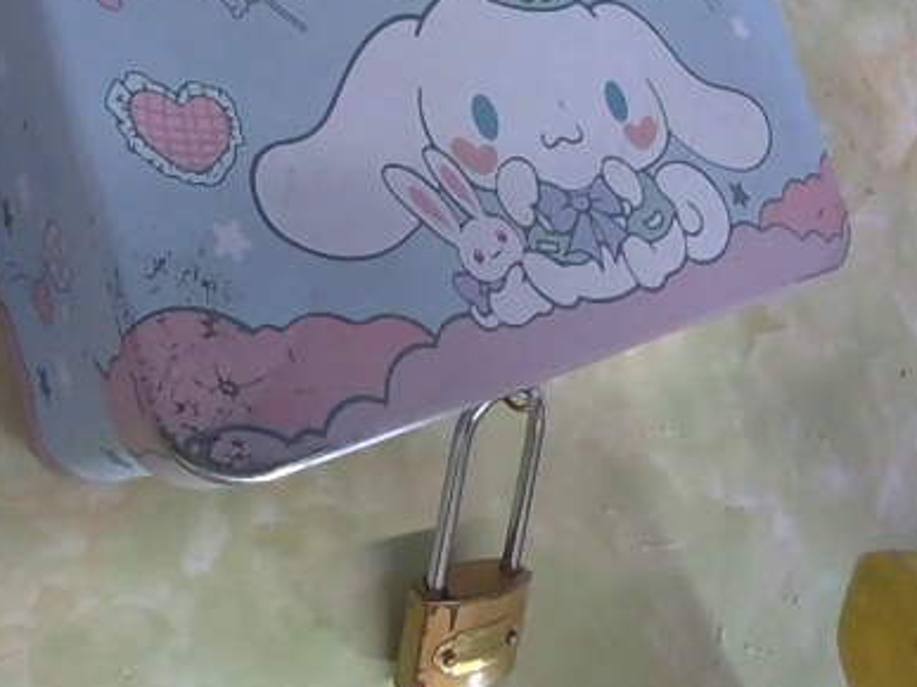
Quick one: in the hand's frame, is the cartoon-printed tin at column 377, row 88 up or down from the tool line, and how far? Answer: up 2.1 cm
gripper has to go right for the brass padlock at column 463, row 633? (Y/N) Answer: Y
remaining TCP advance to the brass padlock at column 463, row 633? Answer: approx. 6.5 cm
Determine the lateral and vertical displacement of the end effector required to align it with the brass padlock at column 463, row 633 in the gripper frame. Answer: right 1.9 cm and down 9.6 cm
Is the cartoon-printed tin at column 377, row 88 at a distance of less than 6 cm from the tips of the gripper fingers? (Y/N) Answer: N
